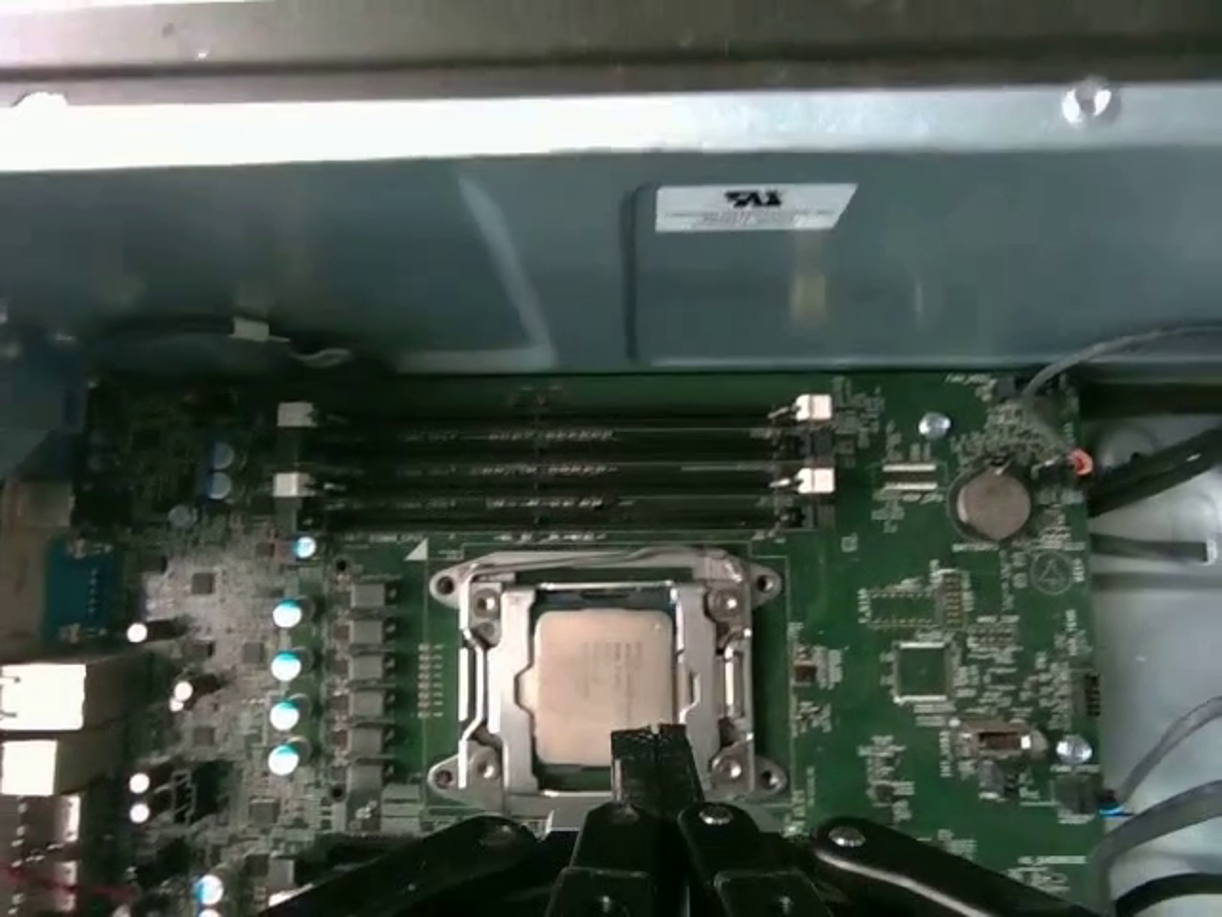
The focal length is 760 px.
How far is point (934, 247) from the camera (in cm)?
13.7
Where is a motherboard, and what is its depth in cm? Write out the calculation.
Position in the image: (405, 593)
Endpoints: (130, 648), (1091, 626)
Size in pixels = √((1091 − 130)² + (648 − 626)²) = 961 px
Real size ≈ 28.3 cm
Depth = focal length × real size / size in pixels = 760 × 28.3 / 961 = 22.4 cm
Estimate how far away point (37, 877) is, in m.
0.21
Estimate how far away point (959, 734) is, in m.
0.22
